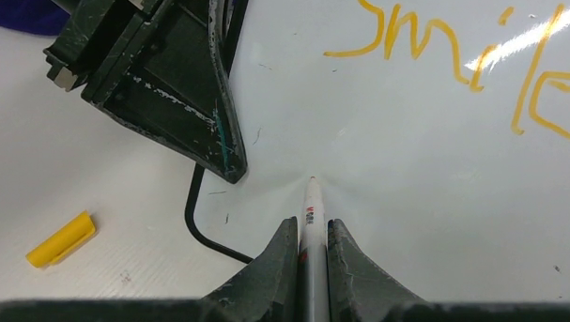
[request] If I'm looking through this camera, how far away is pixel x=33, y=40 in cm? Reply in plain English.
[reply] Its depth is about 33.5 centimetres.
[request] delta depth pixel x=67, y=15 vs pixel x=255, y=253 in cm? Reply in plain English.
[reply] Around 4.5 centimetres, I think.
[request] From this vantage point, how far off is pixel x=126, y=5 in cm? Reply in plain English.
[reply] 19.8 centimetres, roughly.
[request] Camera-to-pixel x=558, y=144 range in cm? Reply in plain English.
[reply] Maybe 20.2 centimetres.
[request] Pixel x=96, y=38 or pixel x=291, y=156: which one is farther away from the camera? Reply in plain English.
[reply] Pixel x=291, y=156 is the more distant one.
